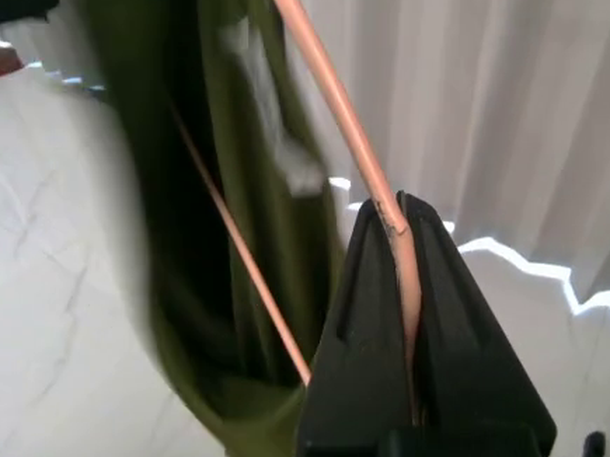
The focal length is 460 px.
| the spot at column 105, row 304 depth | 143.0 centimeters |
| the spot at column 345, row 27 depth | 128.7 centimeters |
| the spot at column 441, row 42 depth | 116.7 centimeters |
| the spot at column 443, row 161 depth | 140.1 centimeters |
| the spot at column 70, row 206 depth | 177.5 centimeters |
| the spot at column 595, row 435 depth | 101.8 centimeters |
